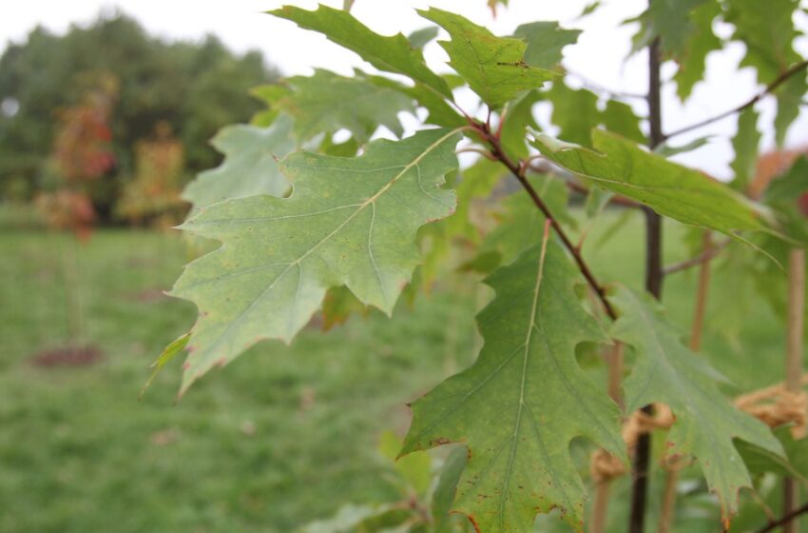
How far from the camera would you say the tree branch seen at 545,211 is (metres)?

around 0.536 meters

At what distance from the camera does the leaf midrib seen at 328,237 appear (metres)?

around 0.440 meters

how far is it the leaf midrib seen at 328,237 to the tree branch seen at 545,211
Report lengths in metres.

around 0.150 meters

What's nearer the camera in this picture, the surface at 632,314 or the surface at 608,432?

the surface at 608,432

